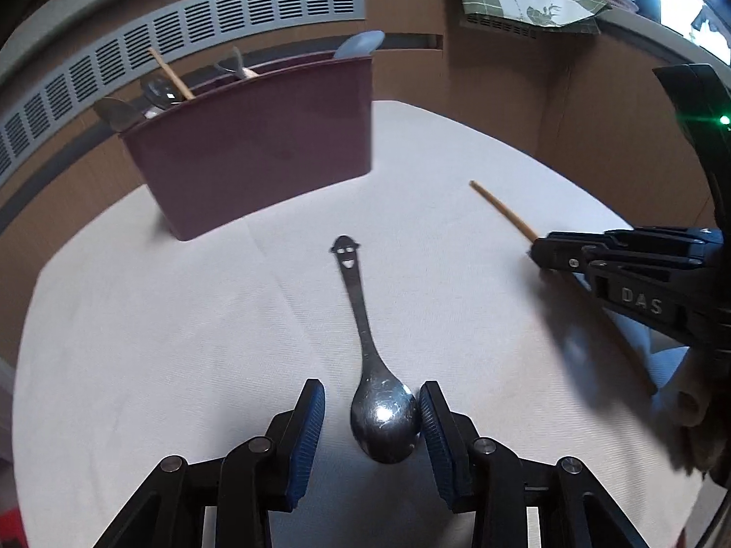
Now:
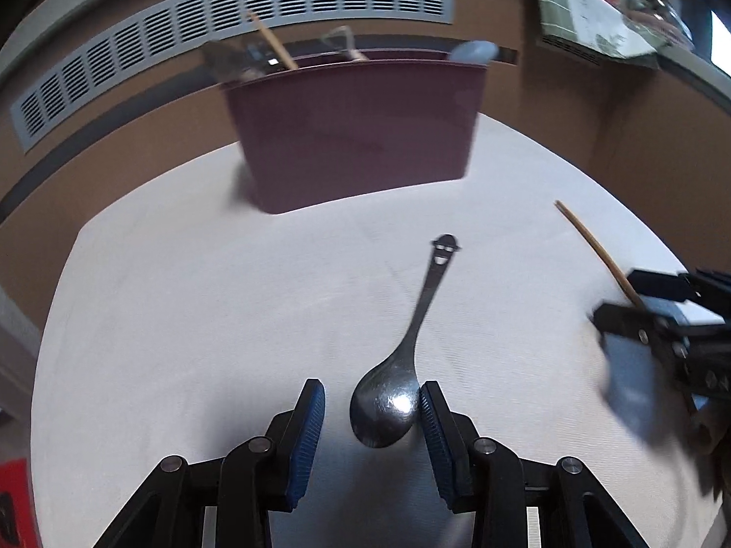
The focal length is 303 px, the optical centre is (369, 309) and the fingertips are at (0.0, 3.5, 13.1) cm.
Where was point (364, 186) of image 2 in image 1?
[268, 199]
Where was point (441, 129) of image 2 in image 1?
[336, 128]
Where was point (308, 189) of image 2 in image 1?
[216, 211]
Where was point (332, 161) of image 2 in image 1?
[231, 181]
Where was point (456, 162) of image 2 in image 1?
[359, 159]
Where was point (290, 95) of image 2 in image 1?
[185, 126]
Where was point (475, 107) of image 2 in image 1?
[367, 100]
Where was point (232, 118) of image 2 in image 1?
[134, 162]
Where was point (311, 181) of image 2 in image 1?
[218, 203]
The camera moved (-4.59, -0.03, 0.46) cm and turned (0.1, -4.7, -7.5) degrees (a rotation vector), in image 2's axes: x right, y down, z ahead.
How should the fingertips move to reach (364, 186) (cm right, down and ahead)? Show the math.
Match in image 1: (268, 199)
Lens distortion: too large to triangulate
Estimated depth ≈ 21.4 cm
Right of the camera ≈ -0.4 cm
Down from the camera ≈ -9.2 cm
From the fingertips = (right, down, depth) - fingertips = (-0.4, -9.2, 21.4) - (0.0, 3.5, 13.1) = (-0.4, -12.7, 8.3) cm
Would closing now pinch that exact spot? no
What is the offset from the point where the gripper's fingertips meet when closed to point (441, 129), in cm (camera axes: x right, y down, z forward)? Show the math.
Match in image 1: (336, 128)
Lens distortion: too large to triangulate
Estimated depth ≈ 19.0 cm
Right of the camera ≈ 5.3 cm
Down from the camera ≈ -13.3 cm
From the fingertips = (right, down, depth) - fingertips = (5.3, -13.3, 19.0) - (0.0, 3.5, 13.1) = (5.3, -16.8, 5.9) cm
Would closing now pinch that exact spot? no
